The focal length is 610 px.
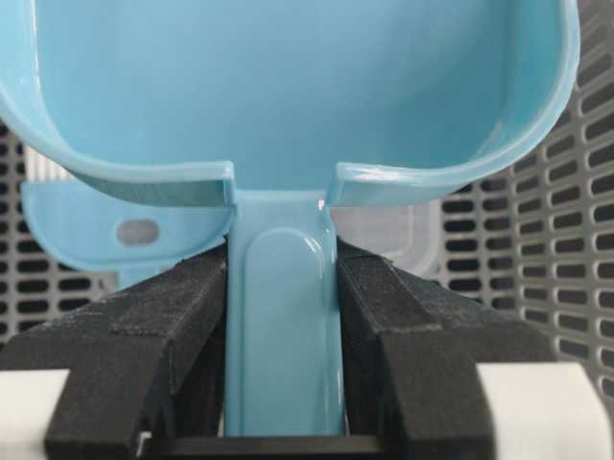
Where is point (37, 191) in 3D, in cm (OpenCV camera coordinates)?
(-15.2, -2.1, 35.8)

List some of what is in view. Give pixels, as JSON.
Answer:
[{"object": "scoop", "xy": [289, 95]}, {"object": "handle", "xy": [283, 326]}]

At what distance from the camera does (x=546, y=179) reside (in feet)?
1.260

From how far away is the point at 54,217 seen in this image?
0.355 meters

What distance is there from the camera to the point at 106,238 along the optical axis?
0.356 metres

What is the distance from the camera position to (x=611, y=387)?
0.326 m

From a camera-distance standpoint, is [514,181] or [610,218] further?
[514,181]

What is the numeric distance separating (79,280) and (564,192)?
0.322 meters

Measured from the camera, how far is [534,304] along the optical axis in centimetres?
39.4

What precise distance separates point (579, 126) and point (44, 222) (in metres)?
0.316

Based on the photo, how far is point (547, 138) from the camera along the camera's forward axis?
38.3 centimetres

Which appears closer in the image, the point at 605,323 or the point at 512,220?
the point at 605,323

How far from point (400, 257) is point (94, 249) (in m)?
0.179

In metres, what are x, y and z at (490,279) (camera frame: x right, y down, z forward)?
(0.141, 0.038, 0.440)

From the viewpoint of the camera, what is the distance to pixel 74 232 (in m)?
0.355

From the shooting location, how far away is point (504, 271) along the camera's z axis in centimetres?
42.8
